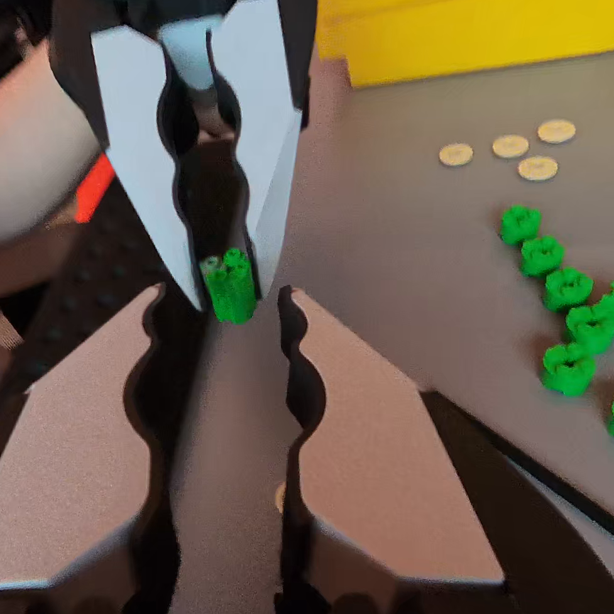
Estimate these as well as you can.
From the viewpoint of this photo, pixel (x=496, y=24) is 34.4 cm away.
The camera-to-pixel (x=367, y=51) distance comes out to 36.6 cm.
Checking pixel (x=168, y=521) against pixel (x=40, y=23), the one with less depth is pixel (x=168, y=521).
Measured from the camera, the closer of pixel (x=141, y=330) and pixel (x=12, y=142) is pixel (x=141, y=330).
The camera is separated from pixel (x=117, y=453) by 7.6 cm.
